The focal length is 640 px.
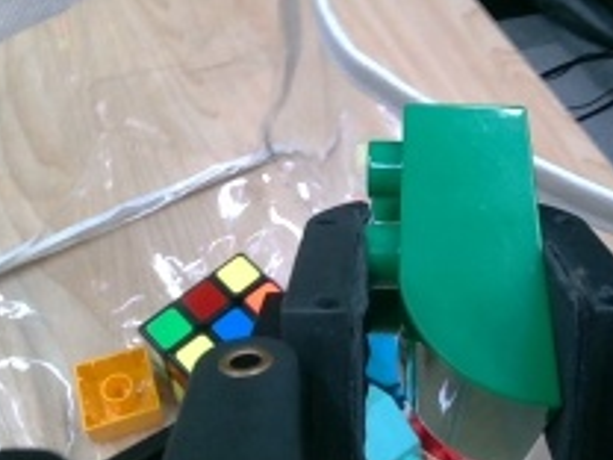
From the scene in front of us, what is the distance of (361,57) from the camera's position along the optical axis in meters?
0.163

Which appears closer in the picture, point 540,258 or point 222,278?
point 540,258

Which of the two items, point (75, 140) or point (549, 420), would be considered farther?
point (75, 140)

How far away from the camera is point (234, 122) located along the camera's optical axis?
16.47 inches

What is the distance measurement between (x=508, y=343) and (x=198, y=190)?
324 mm

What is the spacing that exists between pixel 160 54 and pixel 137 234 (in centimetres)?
14.8

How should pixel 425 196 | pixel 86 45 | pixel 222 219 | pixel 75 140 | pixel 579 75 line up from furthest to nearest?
pixel 579 75 > pixel 86 45 > pixel 75 140 > pixel 222 219 > pixel 425 196

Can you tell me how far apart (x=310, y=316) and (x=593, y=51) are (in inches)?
66.40

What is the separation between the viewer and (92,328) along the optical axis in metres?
0.335

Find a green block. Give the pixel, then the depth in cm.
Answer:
(467,255), 8.1 cm

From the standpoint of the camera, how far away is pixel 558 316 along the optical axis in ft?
0.241

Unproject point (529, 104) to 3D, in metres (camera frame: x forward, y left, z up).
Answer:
(0.453, -0.163, 0.092)

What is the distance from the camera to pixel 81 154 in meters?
0.400

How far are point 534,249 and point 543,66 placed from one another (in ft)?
5.079

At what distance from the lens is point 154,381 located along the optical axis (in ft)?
0.976

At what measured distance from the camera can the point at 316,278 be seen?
7.9 centimetres

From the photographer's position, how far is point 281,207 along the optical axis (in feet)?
1.257

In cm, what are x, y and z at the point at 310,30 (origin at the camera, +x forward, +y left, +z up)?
(31.8, -0.3, 9.9)
